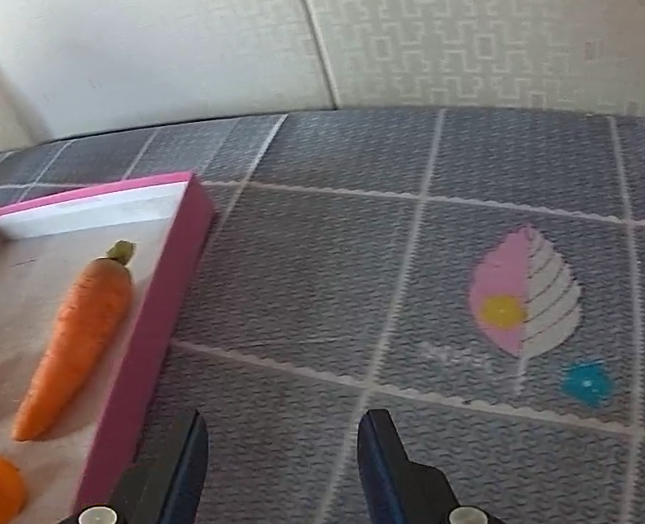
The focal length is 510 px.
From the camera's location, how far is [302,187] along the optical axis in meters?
0.277

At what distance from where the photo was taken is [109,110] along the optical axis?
0.383 meters

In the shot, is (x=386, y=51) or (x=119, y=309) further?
(x=386, y=51)

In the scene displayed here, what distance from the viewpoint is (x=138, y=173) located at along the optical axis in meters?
0.332

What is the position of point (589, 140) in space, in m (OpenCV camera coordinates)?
(0.150, -0.069, 0.249)

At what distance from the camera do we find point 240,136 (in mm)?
323

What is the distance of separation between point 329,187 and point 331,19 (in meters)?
0.107

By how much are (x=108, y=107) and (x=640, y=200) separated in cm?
38.5

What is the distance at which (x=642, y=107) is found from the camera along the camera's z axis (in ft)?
0.834

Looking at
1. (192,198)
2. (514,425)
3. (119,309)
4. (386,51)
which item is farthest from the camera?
(386,51)

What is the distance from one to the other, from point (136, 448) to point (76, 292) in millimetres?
80

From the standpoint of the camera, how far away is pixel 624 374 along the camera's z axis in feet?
0.541

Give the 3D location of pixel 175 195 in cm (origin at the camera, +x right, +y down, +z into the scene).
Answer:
(-8.1, -3.7, 27.1)

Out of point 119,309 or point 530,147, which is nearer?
point 119,309

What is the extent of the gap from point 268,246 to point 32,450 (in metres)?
0.155

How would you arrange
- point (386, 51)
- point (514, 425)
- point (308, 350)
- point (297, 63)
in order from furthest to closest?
point (297, 63) → point (386, 51) → point (308, 350) → point (514, 425)

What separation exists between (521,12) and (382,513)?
0.854ft

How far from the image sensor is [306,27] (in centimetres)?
29.0

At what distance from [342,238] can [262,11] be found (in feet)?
0.518

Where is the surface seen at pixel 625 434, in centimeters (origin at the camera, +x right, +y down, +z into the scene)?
(11.0, 5.9, 15.0)

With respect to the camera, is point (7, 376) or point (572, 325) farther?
point (7, 376)

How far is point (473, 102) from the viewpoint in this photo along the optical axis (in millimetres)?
297

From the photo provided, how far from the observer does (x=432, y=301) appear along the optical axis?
0.683 ft
